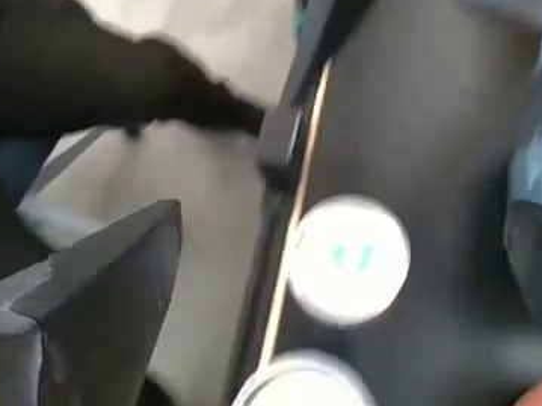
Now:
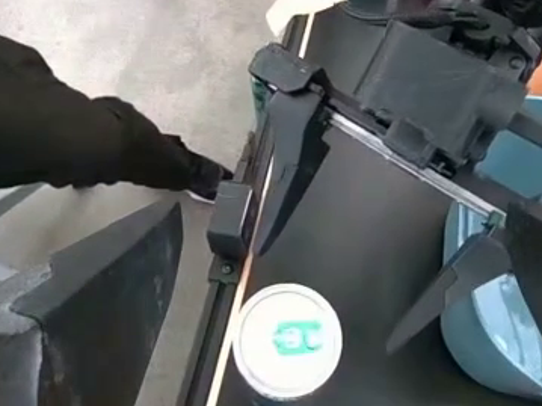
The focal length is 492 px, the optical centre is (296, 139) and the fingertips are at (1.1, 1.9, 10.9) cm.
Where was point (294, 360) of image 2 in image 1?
[356, 280]
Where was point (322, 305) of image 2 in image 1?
[384, 216]
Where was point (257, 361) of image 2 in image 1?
[313, 287]
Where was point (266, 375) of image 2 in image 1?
[324, 302]
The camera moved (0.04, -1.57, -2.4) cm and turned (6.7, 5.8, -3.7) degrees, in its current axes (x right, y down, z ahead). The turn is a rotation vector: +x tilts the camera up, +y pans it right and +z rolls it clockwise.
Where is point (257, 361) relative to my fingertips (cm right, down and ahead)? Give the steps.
Match in image 1: (313, 287)
Lens distortion: small, but the shift is too small to rely on once the turn is undone
Depth by eye ≈ 22.8 cm
Right of the camera = (x − centre x) × depth / focal length = (257 − 296) × 22.8 / 492 = -1.8 cm
Down from the camera = (y − centre y) × depth / focal length = (361 − 139) × 22.8 / 492 = 10.3 cm
Offset = (right, down, depth) − fingertips = (-1.8, 10.3, 22.8) − (1.1, 1.9, 10.9) = (-2.9, 8.4, 11.9) cm
Is that point where the fingertips would close? no
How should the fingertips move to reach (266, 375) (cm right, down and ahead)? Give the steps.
Match in image 1: (324, 302)
Lens distortion: small
Corrected for the turn = (324, 302) rotated by (-6.7, -5.8, 3.7) degrees = (261, 369)
Shift in y = 369 − 375 = -6 px, too small to triangulate
Depth by eye ≈ 22.5 cm
Right of the camera = (x − centre x) × depth / focal length = (266 − 296) × 22.5 / 492 = -1.4 cm
Down from the camera = (y − centre y) × depth / focal length = (375 − 139) × 22.5 / 492 = 10.8 cm
Offset = (right, down, depth) − fingertips = (-1.4, 10.8, 22.5) − (1.1, 1.9, 10.9) = (-2.5, 8.9, 11.6) cm
Is that point where the fingertips would close? no
